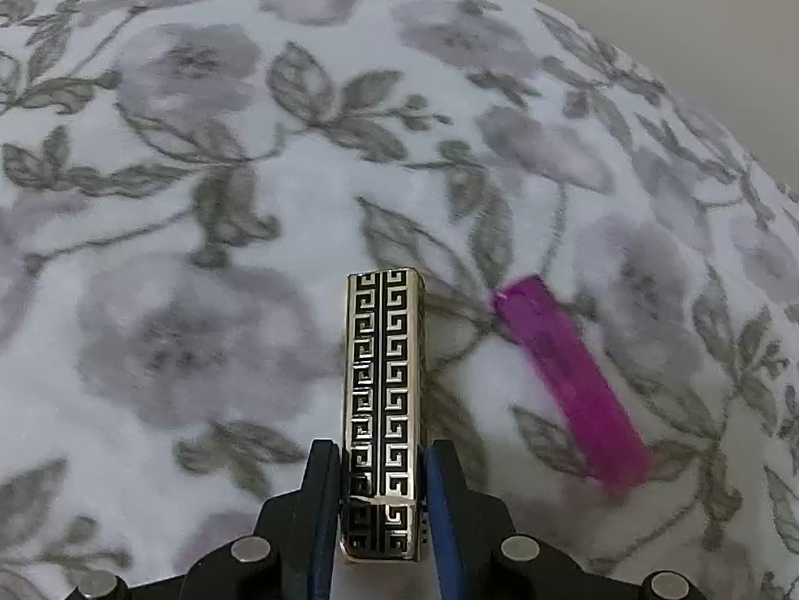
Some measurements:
Q1. More than 1.3 inches wide: is that true of the gold patterned case?
A1. Nope.

Q2. How far does the bedspread at (x=61, y=181) sit from the gold patterned case at (x=386, y=302)? Answer in inches. No need to be exact.
A2. 5 inches.

Q3. Checking: how far is the bedspread from my camera right now? Answer in inches. No need to be exact.
A3. 6 inches.

Q4. Give me the range from the camera to the gold patterned case. Answer in inches. No need to be exact.
A4. 6 inches.

